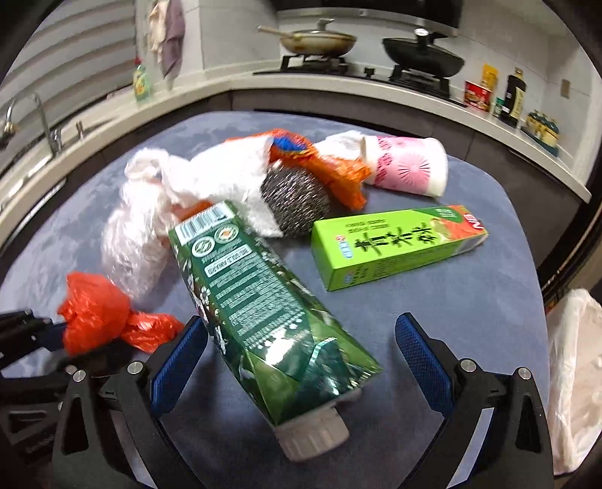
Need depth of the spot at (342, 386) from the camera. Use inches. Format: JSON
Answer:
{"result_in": 2.7}
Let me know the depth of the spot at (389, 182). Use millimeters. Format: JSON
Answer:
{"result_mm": 215}
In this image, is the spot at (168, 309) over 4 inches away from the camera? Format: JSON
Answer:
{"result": true}
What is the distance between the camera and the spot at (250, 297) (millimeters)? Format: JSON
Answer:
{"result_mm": 90}
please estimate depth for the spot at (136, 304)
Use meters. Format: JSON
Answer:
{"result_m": 0.137}
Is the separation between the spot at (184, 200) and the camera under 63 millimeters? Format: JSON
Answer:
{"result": false}
